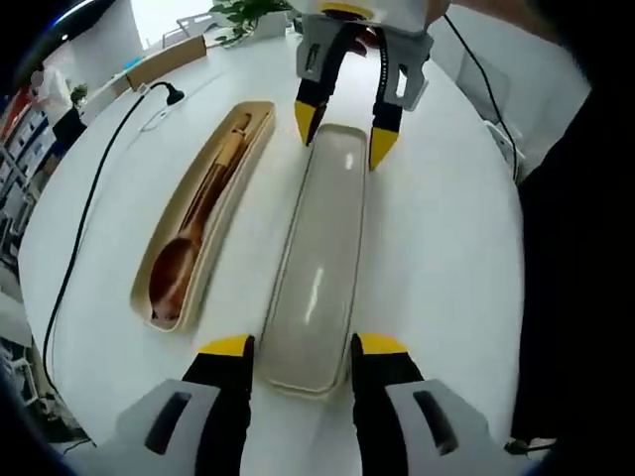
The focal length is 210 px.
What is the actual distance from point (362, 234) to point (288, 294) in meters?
0.069

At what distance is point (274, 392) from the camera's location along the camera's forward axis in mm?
105

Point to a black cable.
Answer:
(82, 218)

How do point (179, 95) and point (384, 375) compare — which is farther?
point (179, 95)

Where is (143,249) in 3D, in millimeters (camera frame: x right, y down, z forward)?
(-149, 9, 146)

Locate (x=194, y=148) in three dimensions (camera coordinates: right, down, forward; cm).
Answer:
(-13.1, -10.4, 20.0)

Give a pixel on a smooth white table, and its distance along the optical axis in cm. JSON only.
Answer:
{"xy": [437, 238], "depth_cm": 15.2}

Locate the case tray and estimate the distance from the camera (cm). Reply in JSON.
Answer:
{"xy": [314, 258], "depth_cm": 14.2}

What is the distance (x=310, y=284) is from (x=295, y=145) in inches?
5.43

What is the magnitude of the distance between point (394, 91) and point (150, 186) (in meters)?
0.249

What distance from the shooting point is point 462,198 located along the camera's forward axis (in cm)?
17.2

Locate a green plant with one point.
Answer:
(243, 15)

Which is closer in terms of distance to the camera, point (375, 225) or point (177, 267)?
point (177, 267)

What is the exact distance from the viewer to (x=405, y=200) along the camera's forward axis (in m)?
0.168

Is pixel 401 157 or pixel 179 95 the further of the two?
pixel 179 95

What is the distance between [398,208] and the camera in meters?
0.164

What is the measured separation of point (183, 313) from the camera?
0.359ft

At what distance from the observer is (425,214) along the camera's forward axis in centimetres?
16.2

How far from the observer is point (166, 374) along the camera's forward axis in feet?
0.338

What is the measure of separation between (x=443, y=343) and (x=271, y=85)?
0.390 metres

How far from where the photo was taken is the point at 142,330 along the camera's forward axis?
0.379ft
